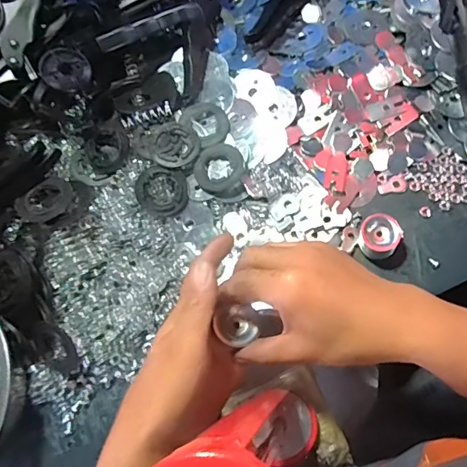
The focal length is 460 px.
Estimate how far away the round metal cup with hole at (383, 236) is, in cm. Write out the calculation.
Edges: (379, 213), (379, 260)
Real span ≈ 4.3 cm
Span in the image = 260 - 213 = 47 px
Depth = focal length × real span / span in the image = 460 × 4.3 / 47 = 42.1 cm
